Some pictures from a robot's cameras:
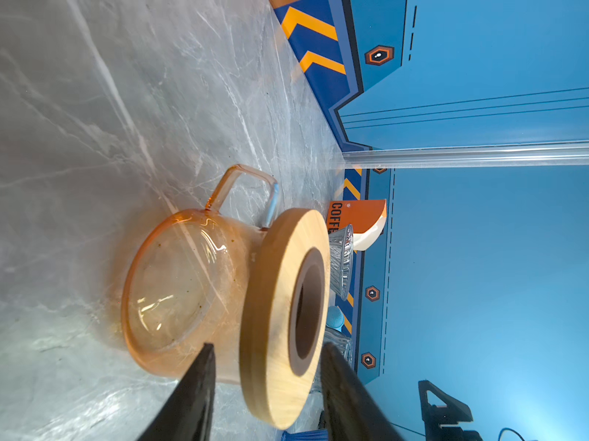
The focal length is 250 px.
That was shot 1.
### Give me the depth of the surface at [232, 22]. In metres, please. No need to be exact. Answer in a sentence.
I'd estimate 0.21 metres.

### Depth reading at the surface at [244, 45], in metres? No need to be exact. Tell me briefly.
Around 0.23 metres.

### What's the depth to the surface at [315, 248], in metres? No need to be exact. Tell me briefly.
Around 0.14 metres.

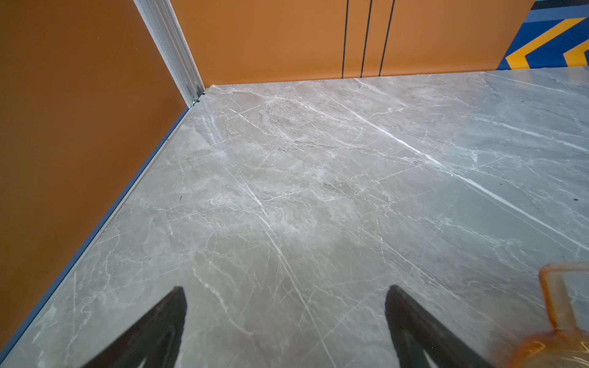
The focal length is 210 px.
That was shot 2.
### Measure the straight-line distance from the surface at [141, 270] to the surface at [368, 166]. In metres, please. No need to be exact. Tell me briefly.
~0.27 metres

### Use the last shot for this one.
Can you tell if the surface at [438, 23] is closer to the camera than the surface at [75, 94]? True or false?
false

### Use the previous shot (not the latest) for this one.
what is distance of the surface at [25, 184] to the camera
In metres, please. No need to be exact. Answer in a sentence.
That's 0.09 metres.

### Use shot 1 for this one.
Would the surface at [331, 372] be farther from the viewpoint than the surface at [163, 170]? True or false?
false

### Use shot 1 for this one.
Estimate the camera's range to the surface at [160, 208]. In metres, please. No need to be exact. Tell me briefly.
About 0.15 metres.

